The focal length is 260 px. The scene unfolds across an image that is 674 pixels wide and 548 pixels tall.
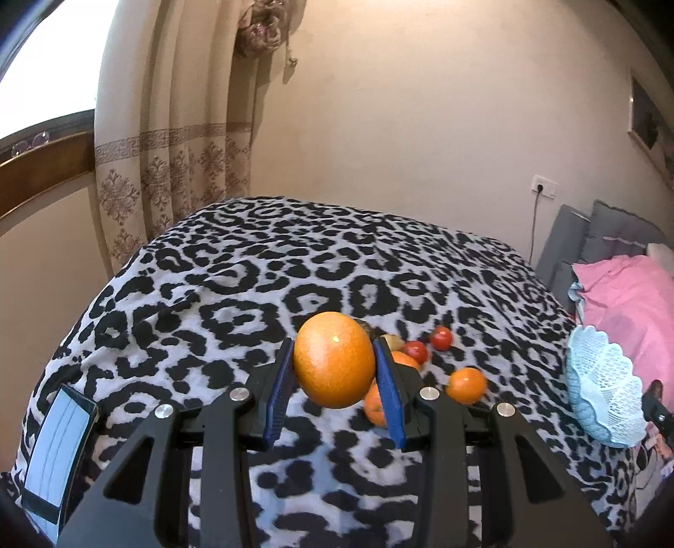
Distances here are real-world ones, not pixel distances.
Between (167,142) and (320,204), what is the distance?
435mm

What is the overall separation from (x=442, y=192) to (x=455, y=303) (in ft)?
3.20

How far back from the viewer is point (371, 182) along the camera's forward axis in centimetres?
116.1

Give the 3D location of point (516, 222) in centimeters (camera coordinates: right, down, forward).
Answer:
(97.4, -29.8, 111.2)

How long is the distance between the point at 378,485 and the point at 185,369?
0.19 meters

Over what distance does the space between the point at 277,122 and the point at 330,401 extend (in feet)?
4.21

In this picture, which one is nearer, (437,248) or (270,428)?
(270,428)

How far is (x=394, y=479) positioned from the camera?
150 mm

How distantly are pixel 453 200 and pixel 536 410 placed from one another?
3.706ft

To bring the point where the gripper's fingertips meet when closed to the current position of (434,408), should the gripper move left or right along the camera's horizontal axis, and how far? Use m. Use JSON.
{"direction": "right", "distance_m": 0.031}

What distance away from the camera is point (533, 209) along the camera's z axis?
105.7cm

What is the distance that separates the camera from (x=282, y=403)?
8.6 centimetres

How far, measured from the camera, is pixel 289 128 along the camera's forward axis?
1078 mm

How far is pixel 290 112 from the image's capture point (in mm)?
1033

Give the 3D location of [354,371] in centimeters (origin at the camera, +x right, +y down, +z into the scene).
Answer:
(0.8, 3.8, 10.1)

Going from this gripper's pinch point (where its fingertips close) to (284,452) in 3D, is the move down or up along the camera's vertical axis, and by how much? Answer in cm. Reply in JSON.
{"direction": "down", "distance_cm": 9.6}

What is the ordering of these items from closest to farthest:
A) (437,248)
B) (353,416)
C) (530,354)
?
(353,416) < (530,354) < (437,248)

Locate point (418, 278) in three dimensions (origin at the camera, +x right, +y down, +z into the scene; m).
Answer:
(0.126, 0.000, 0.371)

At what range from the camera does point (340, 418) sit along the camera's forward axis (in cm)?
19.3

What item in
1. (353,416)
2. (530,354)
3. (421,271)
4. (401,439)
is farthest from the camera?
(421,271)

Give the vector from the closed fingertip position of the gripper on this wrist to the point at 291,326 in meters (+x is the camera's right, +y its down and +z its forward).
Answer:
(-0.044, 0.016, 0.138)

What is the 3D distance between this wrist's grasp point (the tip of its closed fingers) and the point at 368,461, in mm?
114

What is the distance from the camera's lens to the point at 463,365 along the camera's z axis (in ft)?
0.82

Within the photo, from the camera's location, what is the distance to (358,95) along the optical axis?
0.95 meters

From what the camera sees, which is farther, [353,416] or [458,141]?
[458,141]

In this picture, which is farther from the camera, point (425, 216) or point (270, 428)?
point (425, 216)

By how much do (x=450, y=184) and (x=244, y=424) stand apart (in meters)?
1.28
